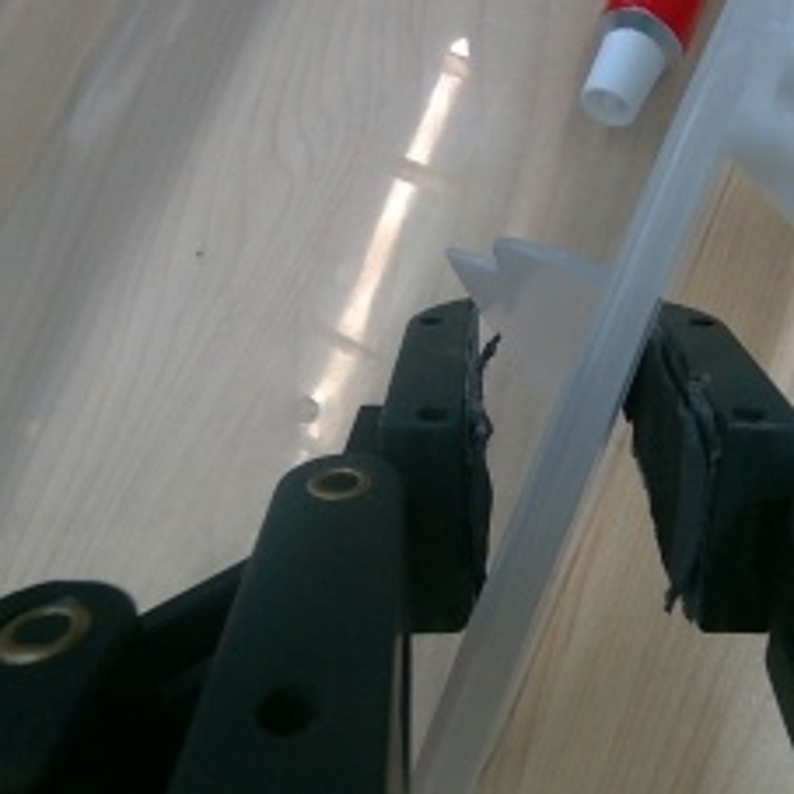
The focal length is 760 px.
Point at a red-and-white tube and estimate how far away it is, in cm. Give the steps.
Location: (652, 8)
Edges: (604, 20), (683, 50)
Span in the image = √((683 − 604)² + (50 − 20)²) = 85 px
Physical span ≈ 1.9 cm
Distance = focal length × physical span ÷ span in the image = 760 × 1.9 ÷ 85 = 17.0 cm
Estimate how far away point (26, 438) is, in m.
0.19
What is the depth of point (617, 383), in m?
0.08
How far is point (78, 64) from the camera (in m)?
0.21
